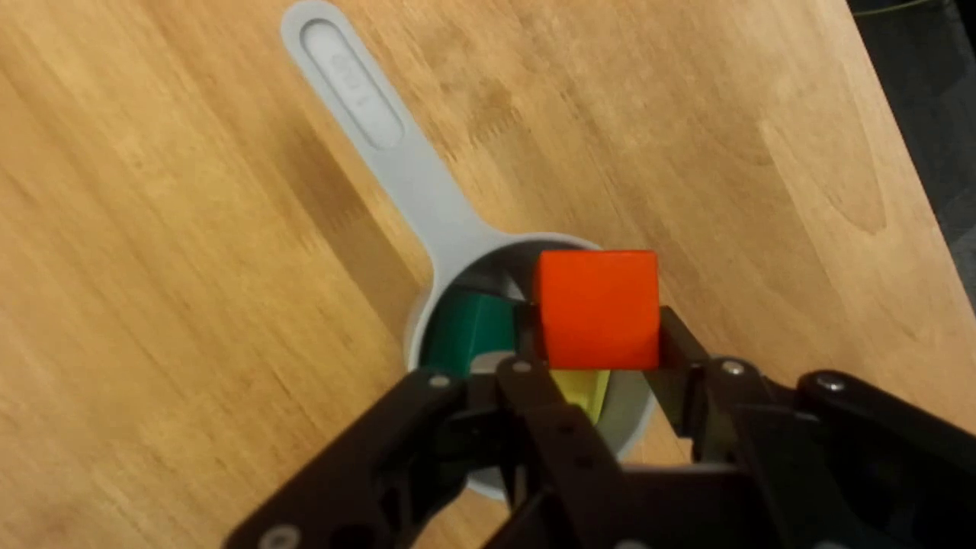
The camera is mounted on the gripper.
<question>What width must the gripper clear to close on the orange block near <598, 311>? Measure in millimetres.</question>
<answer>Somewhere near 32 mm.</answer>
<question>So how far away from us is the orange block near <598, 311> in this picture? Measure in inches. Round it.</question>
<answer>6 in from the camera.</answer>
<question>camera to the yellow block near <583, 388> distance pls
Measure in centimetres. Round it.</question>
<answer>Roughly 18 cm.</answer>
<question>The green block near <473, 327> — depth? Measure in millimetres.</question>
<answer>Roughly 175 mm from the viewpoint.</answer>
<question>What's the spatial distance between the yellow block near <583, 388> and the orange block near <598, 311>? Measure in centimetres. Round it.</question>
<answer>About 4 cm apart.</answer>
